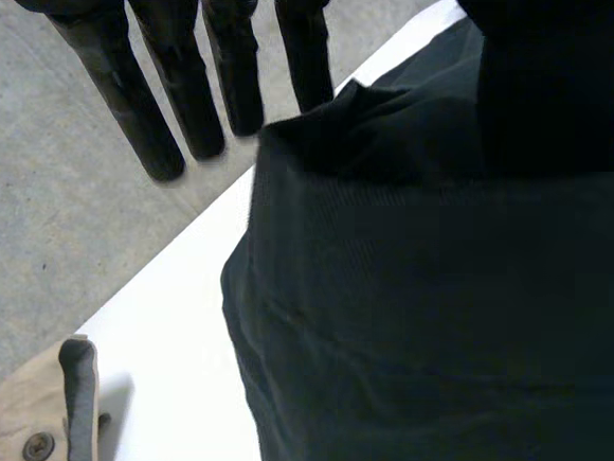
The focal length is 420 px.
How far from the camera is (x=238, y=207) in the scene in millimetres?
573

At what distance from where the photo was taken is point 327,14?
0.778m

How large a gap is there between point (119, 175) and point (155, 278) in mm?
180

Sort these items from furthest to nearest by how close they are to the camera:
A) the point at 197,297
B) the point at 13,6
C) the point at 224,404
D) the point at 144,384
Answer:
the point at 13,6, the point at 197,297, the point at 144,384, the point at 224,404

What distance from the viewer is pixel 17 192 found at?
0.567 m

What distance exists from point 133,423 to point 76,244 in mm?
391

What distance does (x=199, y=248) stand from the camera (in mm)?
541

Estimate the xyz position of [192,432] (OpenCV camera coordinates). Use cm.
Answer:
(-7.1, 12.5, 25.7)

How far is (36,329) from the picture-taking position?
1.948ft

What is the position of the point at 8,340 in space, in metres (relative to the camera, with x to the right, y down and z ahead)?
(-0.419, 0.155, 0.579)

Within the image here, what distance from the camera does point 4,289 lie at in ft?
1.873

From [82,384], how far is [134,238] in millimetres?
382

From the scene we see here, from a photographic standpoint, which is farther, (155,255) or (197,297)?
(155,255)

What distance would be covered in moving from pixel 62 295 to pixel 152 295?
0.637ft

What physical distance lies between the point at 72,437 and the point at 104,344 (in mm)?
224

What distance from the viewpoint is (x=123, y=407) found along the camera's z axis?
33.3 centimetres

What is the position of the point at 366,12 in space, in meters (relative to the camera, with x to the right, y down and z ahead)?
(0.120, -0.436, 0.822)

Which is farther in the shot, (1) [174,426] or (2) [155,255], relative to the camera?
(2) [155,255]

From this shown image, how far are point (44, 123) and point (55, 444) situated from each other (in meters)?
0.470

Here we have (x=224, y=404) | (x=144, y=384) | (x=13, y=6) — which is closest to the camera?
(x=224, y=404)

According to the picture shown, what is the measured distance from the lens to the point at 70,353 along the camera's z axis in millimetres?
301

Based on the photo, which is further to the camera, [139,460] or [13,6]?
[13,6]

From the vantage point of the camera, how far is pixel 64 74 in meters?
0.581
